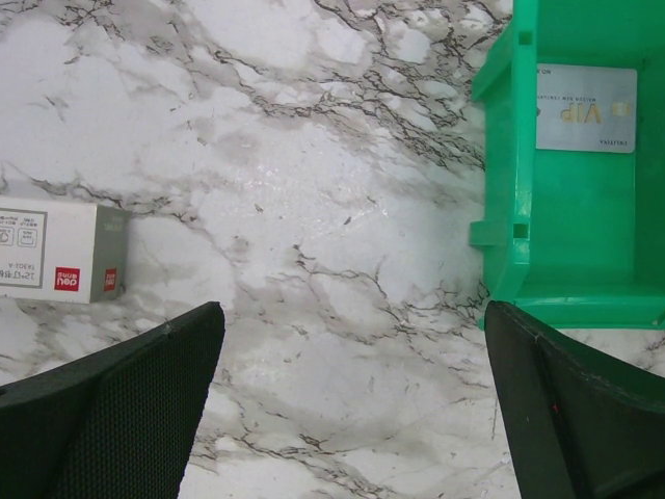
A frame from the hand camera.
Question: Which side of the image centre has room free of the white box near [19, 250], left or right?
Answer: Right.

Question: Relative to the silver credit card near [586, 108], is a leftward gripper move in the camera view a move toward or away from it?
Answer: Away from.

